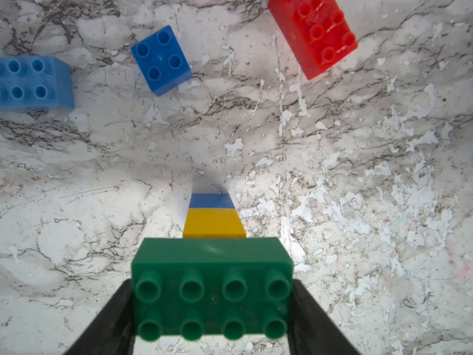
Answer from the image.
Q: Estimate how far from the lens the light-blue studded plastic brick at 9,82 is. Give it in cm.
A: About 15.3 centimetres
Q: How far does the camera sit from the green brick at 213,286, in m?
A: About 0.082 metres
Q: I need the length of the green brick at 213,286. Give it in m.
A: About 0.057 metres
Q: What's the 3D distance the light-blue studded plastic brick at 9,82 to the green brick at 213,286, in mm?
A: About 189 millimetres
